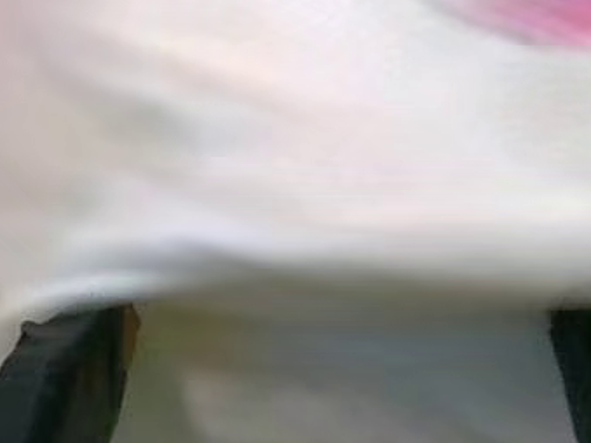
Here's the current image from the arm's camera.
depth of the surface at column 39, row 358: 7.9 centimetres
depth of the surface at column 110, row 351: 9.2 centimetres
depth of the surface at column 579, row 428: 9.5 centimetres
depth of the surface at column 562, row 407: 10.1 centimetres
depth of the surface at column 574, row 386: 9.7 centimetres
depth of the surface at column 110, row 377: 9.1 centimetres
